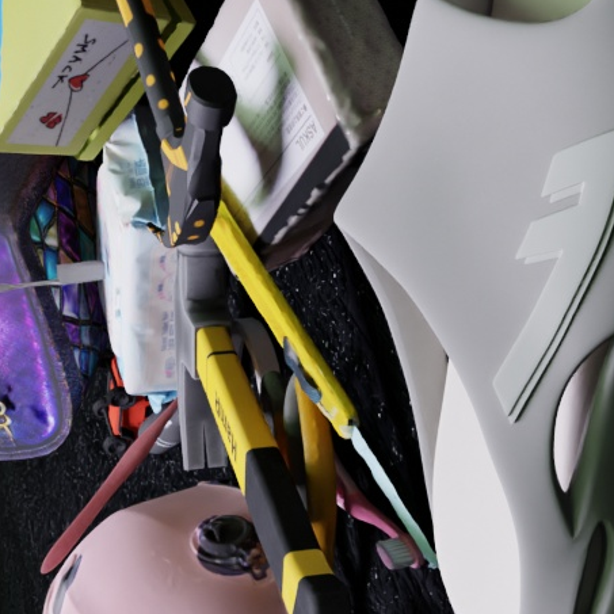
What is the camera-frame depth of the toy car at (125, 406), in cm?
101.5
